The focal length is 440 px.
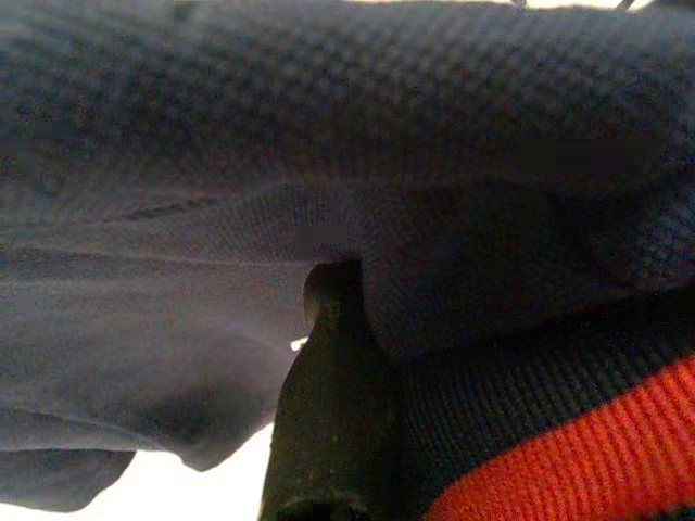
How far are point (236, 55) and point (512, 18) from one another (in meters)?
0.04

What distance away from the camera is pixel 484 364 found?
2.38 inches

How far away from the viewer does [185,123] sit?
0.06 m

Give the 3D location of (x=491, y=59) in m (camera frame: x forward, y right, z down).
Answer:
(0.059, 0.019, -0.028)

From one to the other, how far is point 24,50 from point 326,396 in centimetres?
5.9

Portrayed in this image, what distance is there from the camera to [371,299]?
2.64 inches

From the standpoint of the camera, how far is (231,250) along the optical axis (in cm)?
7.4

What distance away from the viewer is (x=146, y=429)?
7.25 inches

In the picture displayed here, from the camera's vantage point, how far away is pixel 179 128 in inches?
2.39

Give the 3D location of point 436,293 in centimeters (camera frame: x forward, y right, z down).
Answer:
(6.1, 1.2, 0.4)

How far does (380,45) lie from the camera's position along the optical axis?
60 millimetres

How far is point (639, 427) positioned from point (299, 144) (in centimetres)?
5.6

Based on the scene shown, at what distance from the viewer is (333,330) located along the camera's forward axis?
0.07m

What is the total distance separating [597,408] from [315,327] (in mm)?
41

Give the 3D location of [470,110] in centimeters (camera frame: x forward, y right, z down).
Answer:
(6.0, 1.7, -2.1)

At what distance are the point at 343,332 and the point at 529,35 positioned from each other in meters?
0.05

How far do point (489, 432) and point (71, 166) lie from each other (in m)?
0.07

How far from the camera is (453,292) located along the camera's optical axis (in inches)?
2.38
